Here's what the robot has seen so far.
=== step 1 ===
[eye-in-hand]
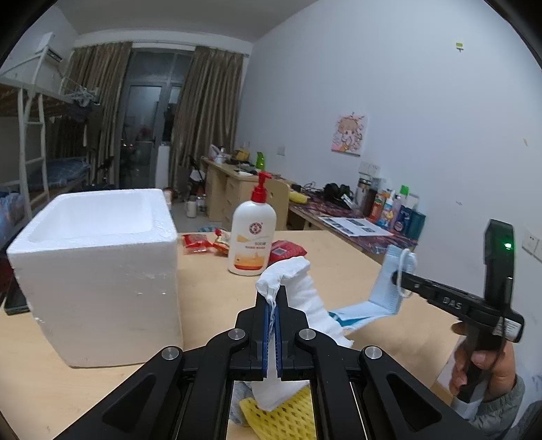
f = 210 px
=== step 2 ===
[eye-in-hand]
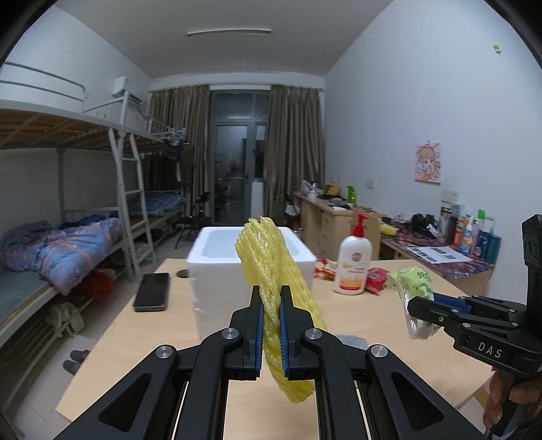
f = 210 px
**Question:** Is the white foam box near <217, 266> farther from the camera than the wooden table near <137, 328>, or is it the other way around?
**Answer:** I'd go with the wooden table.

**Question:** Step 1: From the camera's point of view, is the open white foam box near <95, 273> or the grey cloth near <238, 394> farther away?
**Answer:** The grey cloth is deeper.

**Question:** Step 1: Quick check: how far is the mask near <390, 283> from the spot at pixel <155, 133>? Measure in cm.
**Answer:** About 384.7 cm, straight-line.

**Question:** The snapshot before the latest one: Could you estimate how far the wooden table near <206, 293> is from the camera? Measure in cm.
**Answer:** 33.2 cm or so.

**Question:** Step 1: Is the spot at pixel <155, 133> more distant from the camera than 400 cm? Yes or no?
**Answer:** No

